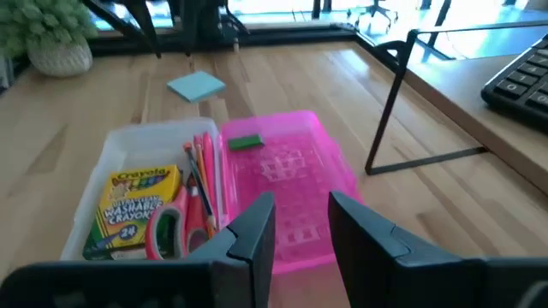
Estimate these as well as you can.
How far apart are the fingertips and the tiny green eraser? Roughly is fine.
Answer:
0.28 meters
